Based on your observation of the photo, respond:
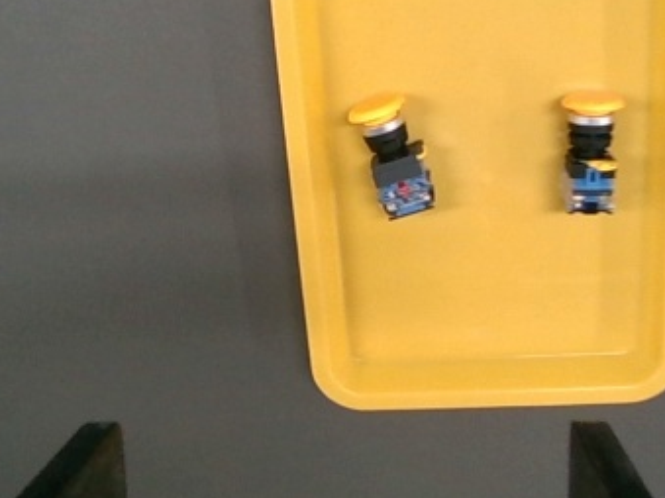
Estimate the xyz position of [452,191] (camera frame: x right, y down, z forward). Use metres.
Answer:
(0.085, -0.041, 0.532)

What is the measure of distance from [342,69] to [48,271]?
27.8cm

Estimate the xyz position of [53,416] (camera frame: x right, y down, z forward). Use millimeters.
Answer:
(-227, 136, 649)

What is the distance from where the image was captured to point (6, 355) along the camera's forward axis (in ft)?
2.08

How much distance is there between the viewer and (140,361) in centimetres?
61.9

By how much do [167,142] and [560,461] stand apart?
0.39 m

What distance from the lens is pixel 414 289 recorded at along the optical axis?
0.56m

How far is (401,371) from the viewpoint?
0.58 meters

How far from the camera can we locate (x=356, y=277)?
56.6 cm

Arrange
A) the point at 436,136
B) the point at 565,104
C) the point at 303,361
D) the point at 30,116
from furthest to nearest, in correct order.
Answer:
the point at 303,361
the point at 30,116
the point at 436,136
the point at 565,104

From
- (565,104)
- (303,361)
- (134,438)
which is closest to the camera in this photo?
(565,104)

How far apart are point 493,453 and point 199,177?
1.038 ft

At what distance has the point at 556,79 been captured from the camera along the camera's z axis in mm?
493

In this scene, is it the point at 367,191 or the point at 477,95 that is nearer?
the point at 477,95

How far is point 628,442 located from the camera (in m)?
0.59

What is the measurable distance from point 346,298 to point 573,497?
42.7cm

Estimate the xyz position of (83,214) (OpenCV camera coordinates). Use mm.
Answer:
(-184, -27, 577)

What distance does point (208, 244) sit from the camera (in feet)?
1.88

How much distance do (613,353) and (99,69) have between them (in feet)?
1.40

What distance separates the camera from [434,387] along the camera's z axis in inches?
22.45

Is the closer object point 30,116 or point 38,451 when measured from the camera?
point 30,116

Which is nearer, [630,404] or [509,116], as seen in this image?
[509,116]
